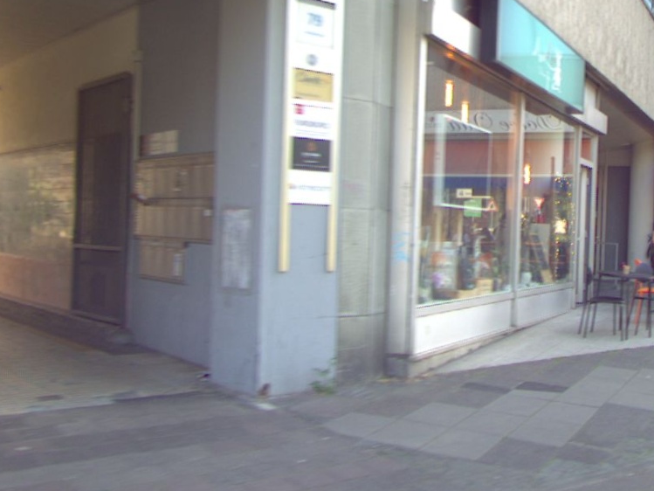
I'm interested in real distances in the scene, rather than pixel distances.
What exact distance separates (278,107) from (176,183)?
2226mm

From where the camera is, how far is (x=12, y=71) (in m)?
13.7

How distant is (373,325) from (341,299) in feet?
1.30

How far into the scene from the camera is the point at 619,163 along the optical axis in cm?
2165

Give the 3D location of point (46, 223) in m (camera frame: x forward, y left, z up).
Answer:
(12.11, 3.71, 0.29)

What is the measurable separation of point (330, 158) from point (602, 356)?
376 centimetres

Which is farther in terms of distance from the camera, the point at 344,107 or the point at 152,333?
the point at 152,333

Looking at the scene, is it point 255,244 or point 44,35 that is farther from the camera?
point 44,35

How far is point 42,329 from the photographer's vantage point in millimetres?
10286

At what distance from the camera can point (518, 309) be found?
33.1 feet

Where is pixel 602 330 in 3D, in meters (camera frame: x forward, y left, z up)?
(10.25, -3.35, -1.00)

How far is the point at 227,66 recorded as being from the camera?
23.5 feet

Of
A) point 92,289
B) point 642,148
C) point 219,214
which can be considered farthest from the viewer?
point 642,148

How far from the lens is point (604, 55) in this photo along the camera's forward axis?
41.2 ft

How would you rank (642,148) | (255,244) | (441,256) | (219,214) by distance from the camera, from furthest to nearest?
(642,148) > (441,256) > (219,214) > (255,244)

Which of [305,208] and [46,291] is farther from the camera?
[46,291]

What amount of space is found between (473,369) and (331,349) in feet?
5.02

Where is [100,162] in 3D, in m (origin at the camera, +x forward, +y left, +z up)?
(10.16, 2.53, 0.91)

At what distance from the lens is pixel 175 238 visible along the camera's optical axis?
8.64 meters

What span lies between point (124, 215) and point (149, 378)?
2731 mm

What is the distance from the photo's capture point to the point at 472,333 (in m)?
8.87

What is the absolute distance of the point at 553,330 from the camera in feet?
33.0

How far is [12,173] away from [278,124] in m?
7.92
